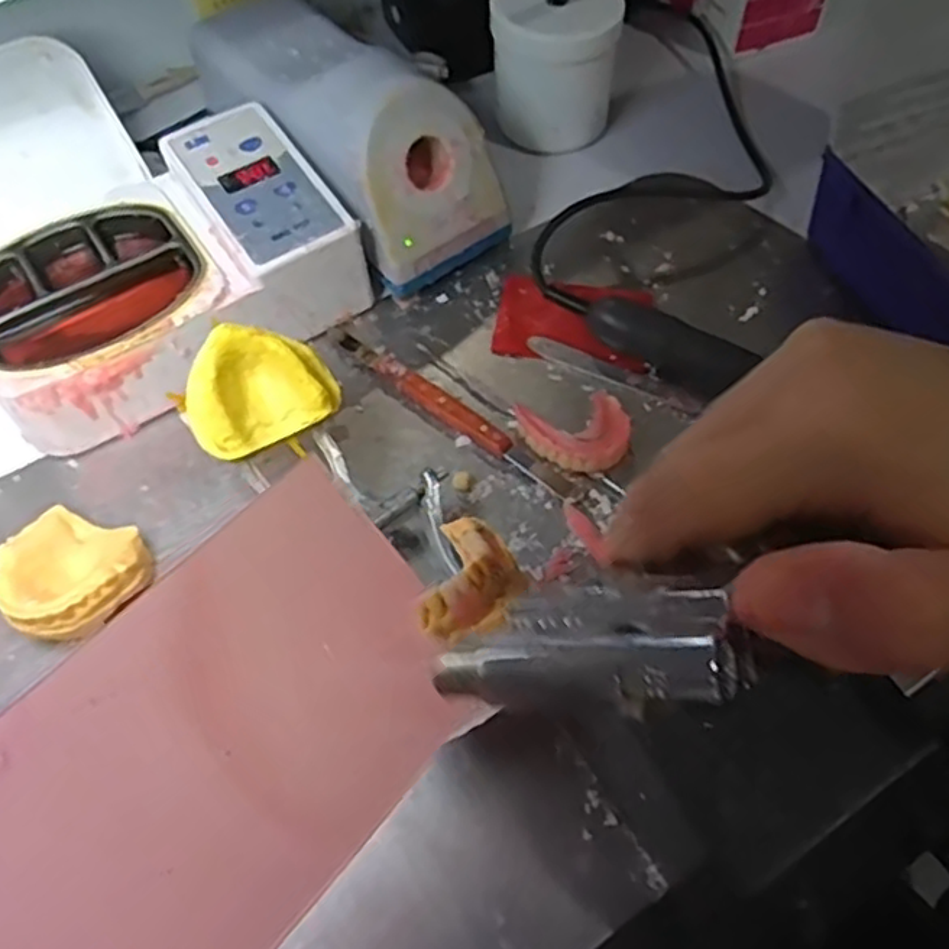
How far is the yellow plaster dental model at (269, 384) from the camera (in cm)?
35.1
